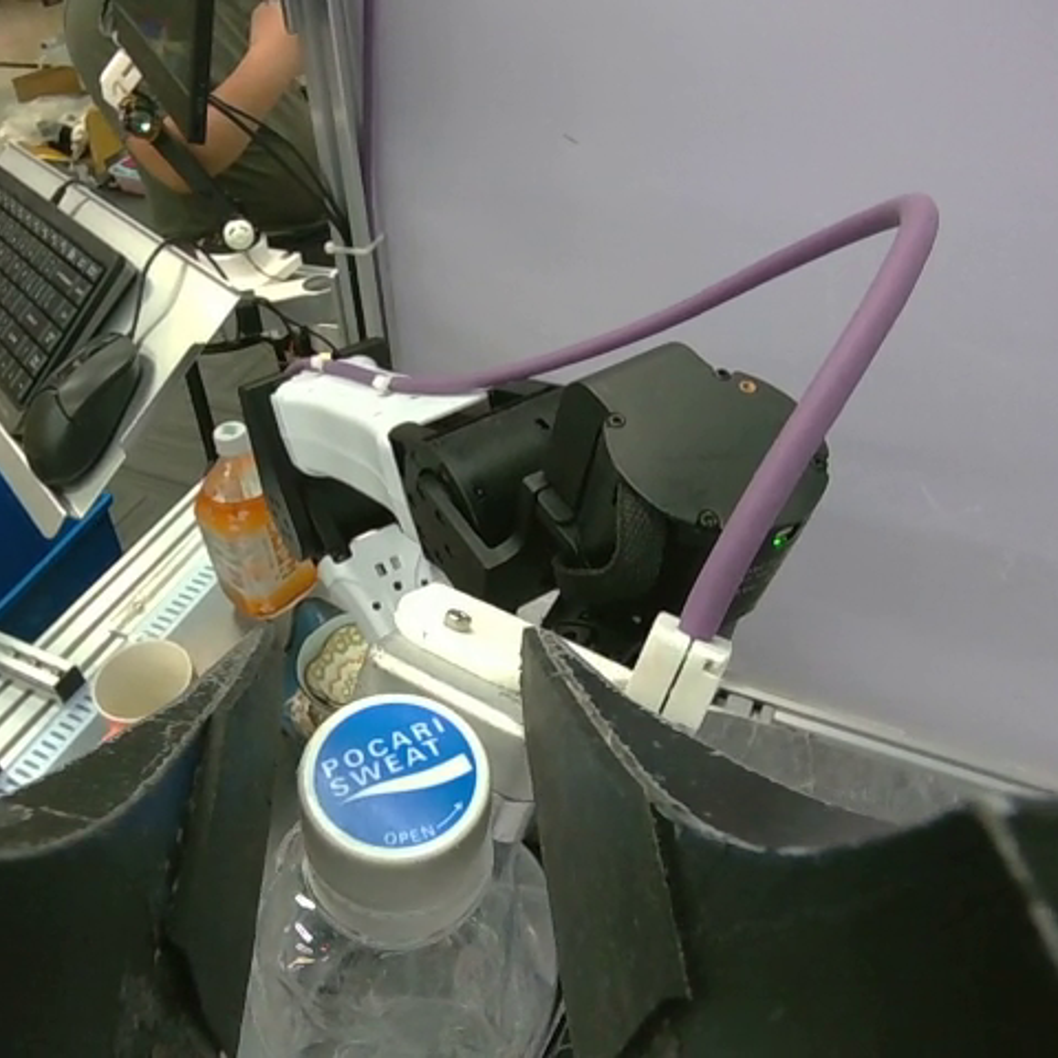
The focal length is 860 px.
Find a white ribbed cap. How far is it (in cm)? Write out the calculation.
Position in the image: (391, 781)
Edge pixels: (389, 694), (401, 945)
Size in pixels = sqrt((401 - 389)**2 + (945 - 694)**2) = 251 px
Physical size ~ 3.7 cm
Distance = focal length * physical size / size in pixels = 860 * 3.7 / 251 = 12.7 cm
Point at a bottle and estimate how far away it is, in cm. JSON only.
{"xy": [265, 578], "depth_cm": 82.5}
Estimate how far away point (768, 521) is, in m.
0.150
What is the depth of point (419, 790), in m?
0.127
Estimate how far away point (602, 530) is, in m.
0.235
